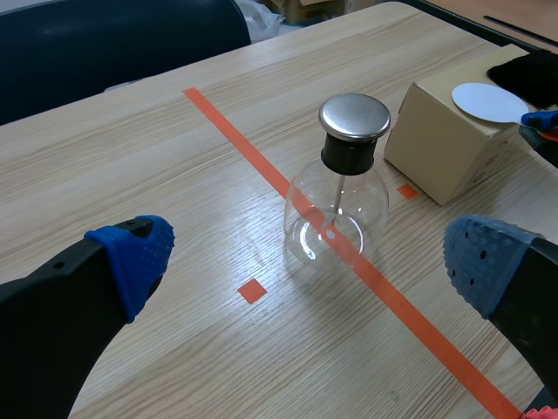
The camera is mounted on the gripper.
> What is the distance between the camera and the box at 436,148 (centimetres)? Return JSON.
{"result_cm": 35.6}
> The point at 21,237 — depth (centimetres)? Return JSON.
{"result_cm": 34.0}
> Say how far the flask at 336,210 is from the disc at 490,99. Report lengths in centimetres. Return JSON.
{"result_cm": 20.1}
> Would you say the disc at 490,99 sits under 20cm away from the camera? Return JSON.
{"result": false}
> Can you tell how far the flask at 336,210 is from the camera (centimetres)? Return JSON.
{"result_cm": 27.8}
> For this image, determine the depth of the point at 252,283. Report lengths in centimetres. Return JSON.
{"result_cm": 32.0}
